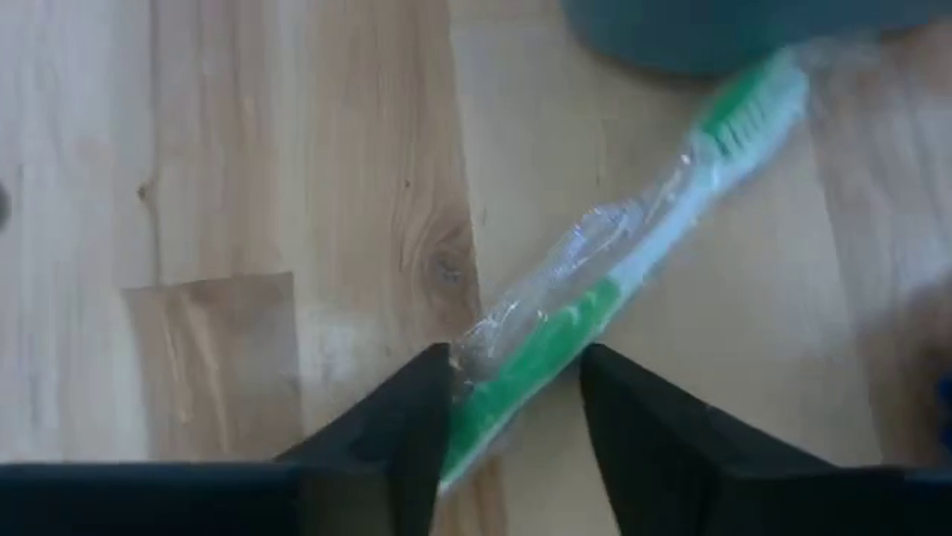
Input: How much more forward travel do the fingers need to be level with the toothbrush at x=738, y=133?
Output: About 25 mm.
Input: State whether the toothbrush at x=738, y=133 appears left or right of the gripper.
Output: I'm going with right.
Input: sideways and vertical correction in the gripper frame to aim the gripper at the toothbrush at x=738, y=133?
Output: Move 53 mm to the right and 47 mm up.
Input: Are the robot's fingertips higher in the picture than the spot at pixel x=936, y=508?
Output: Yes.
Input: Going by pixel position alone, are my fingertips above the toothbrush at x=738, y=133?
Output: No.
